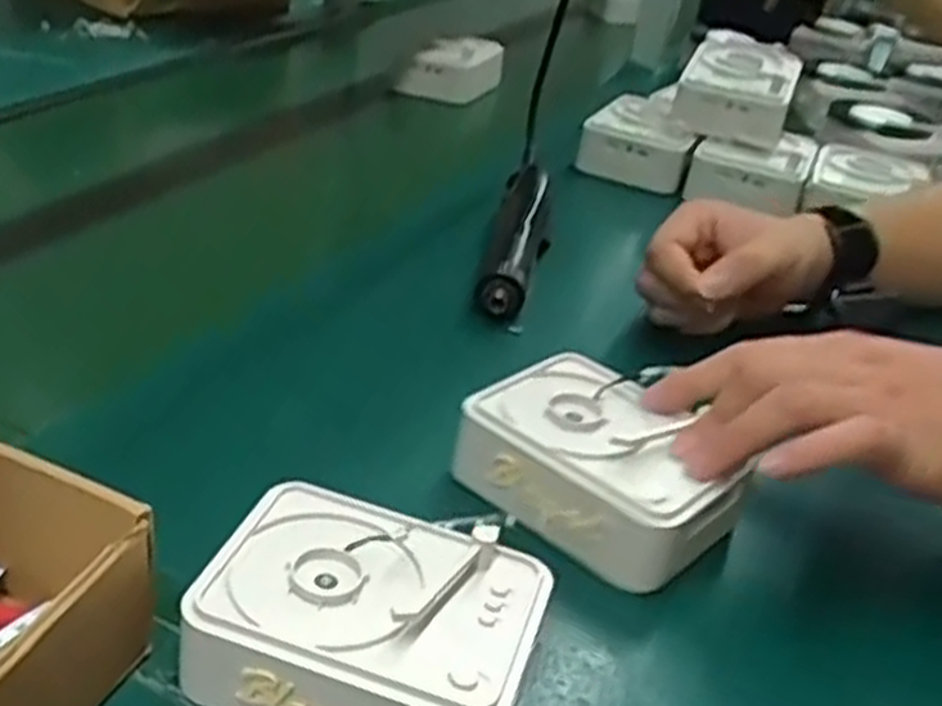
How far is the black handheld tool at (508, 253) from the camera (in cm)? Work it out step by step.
Opposite edges: (541, 166), (491, 322)
Actual size across the line of sight ~ 12.0 cm
Size in pixels = sqrt((541 - 491)**2 + (322 - 166)**2) = 164 px
Focal length ~ 1020 px
Distance = focal length * actual size / size in pixels = 1020 * 12.0 / 164 = 74.6 cm
